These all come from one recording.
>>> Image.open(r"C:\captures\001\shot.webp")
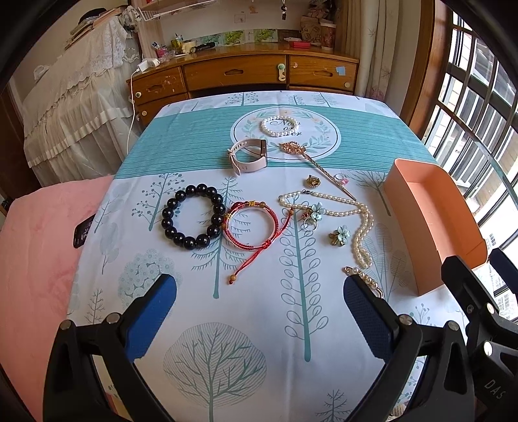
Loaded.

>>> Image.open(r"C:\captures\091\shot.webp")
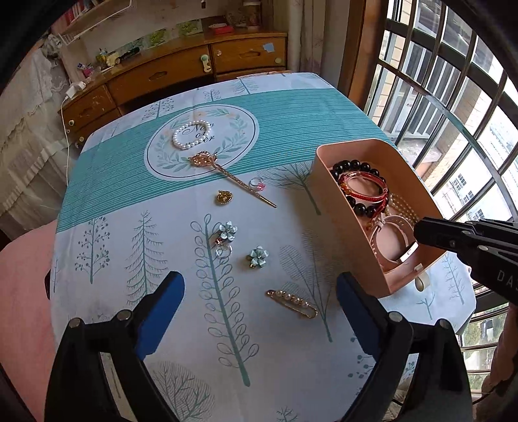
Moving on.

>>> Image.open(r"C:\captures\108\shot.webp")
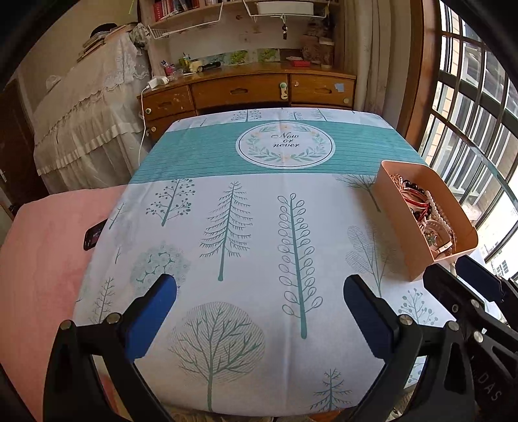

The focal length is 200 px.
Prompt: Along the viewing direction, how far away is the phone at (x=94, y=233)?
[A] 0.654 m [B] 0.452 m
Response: B

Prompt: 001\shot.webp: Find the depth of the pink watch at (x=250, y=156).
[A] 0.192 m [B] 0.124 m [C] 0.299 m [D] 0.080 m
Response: C

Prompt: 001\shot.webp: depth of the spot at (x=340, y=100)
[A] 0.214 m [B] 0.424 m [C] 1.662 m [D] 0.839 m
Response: B

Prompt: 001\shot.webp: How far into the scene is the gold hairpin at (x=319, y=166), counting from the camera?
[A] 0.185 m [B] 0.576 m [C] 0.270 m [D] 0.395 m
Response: C

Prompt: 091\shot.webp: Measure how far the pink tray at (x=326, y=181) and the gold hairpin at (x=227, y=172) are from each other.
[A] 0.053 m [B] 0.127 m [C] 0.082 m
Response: B

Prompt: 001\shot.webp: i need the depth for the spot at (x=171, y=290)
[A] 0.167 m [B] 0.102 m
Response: B

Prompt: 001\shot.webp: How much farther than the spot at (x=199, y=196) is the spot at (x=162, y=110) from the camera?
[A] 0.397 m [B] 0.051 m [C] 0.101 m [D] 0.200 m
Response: D

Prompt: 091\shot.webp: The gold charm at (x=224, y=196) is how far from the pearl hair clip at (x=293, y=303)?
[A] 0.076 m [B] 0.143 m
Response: B

